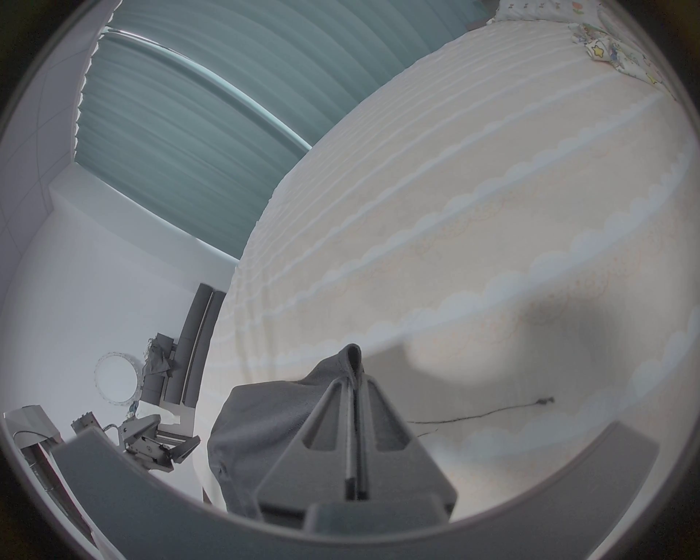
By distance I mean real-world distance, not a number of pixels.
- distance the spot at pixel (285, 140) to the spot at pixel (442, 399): 62.0 in
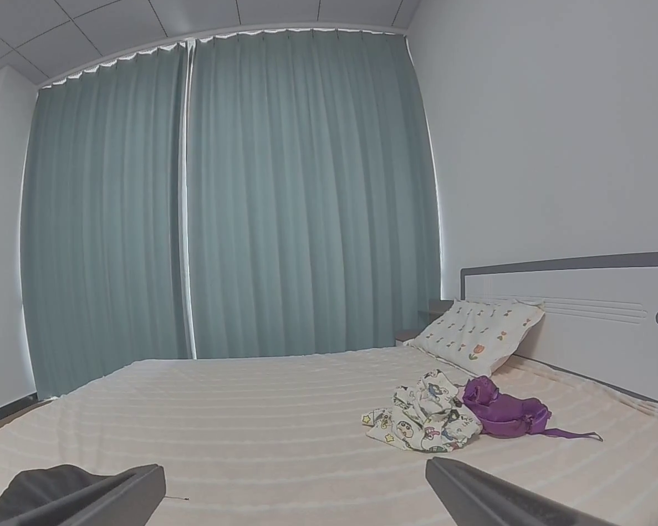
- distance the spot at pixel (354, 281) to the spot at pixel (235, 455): 60.5 in
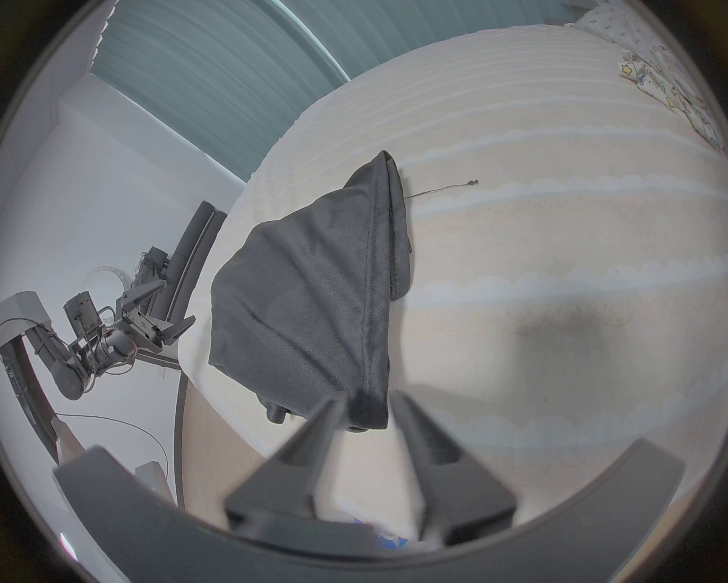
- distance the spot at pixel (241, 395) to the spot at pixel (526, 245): 11.6 in
